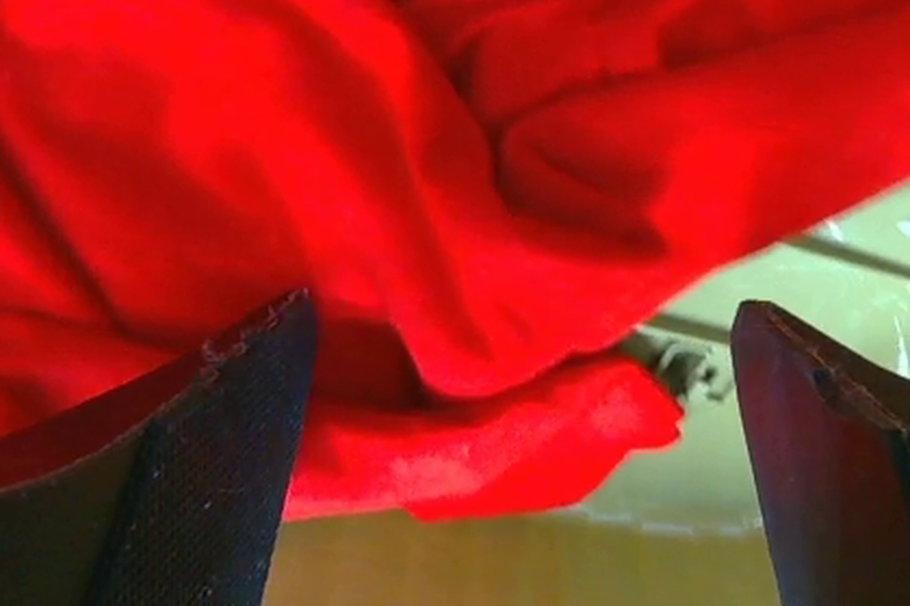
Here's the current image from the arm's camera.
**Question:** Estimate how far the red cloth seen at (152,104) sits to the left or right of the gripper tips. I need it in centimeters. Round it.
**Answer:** 5cm to the left or so.

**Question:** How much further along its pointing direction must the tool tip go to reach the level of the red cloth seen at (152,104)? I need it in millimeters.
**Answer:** About 7mm.

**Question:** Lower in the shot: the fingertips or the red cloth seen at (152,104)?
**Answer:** The fingertips are lower in the shot.

